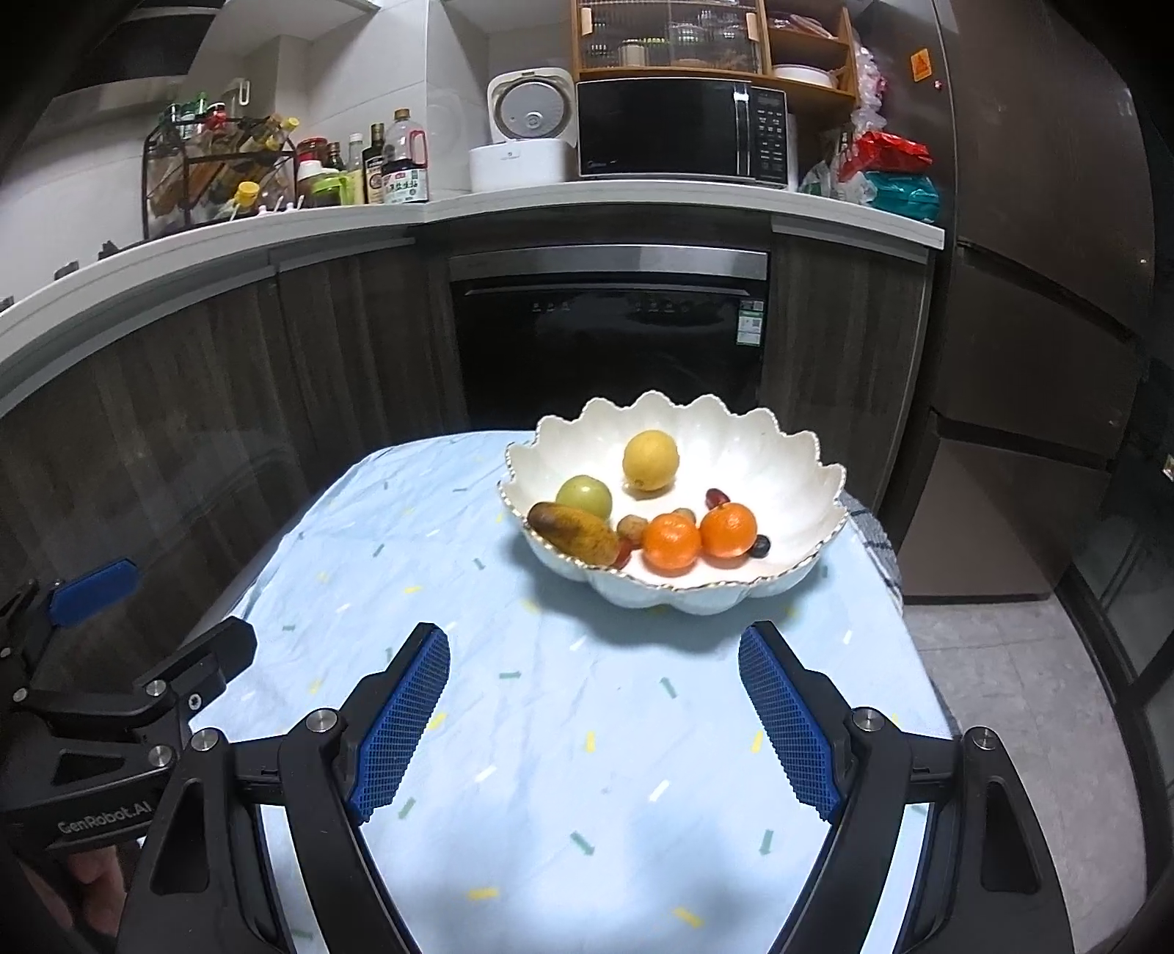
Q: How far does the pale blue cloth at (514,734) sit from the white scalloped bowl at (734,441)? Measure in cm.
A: 34.8
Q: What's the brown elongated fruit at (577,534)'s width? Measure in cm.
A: 3.2
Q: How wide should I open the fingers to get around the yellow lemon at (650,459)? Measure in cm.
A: 5.3
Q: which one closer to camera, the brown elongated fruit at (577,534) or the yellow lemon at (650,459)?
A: brown elongated fruit
